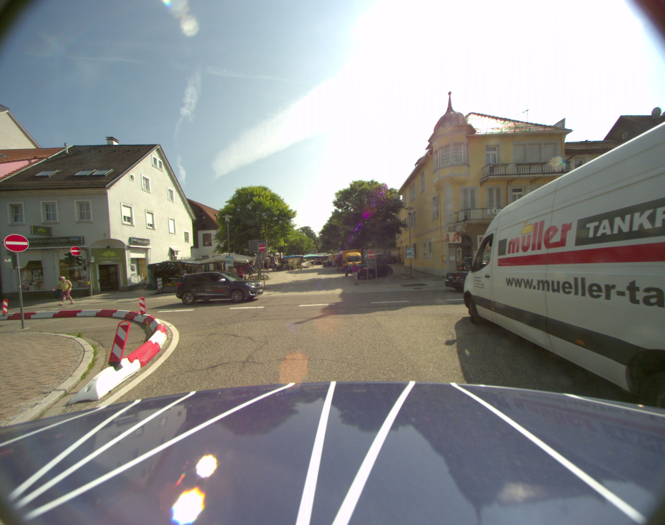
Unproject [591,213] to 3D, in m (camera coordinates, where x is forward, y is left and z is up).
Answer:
(2.36, -2.60, 0.52)

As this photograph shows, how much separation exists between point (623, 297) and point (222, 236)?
79.7ft

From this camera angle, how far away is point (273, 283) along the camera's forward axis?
21738mm

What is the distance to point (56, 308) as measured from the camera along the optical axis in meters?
13.4

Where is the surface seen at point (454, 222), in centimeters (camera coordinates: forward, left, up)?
(1720, -891, 311)

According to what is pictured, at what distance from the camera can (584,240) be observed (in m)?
2.42

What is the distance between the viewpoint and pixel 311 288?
17.4 metres

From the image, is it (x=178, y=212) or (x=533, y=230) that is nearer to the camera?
(x=533, y=230)

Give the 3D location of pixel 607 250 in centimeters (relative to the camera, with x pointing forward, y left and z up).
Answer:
(214, -252, 13)

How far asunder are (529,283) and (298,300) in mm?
10092

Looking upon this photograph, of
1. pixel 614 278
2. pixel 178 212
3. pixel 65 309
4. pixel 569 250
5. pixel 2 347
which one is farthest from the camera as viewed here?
pixel 178 212

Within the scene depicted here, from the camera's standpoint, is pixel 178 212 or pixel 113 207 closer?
pixel 113 207

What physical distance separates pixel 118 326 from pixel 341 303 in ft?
27.2

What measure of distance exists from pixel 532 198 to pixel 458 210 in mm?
15354

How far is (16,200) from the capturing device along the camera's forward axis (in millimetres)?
16295

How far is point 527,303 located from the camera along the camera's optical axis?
332 centimetres

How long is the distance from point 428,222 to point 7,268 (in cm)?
3234

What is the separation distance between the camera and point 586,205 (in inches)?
95.5

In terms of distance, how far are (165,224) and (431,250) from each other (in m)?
25.6

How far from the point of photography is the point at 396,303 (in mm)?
9277

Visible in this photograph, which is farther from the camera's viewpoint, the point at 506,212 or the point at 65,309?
the point at 65,309

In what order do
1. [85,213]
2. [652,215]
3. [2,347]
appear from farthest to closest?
[85,213] > [2,347] > [652,215]

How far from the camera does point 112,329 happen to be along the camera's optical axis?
7.81m
